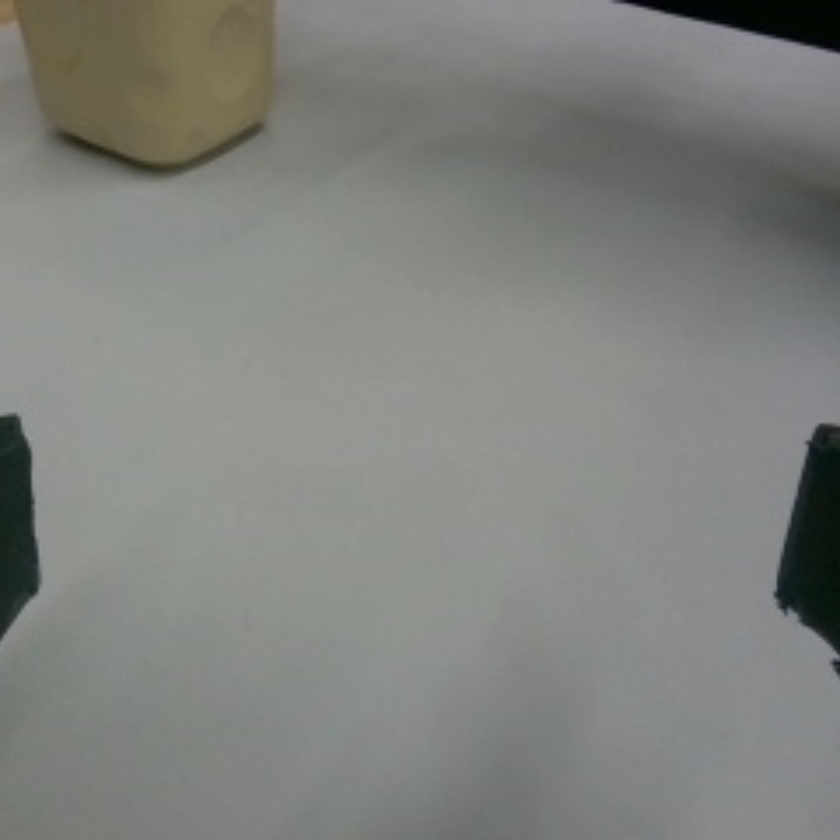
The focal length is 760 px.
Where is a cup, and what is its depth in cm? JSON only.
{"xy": [152, 68], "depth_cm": 27.9}
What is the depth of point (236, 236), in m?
0.284
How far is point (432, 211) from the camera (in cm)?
30.6
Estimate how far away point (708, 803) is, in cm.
15.0
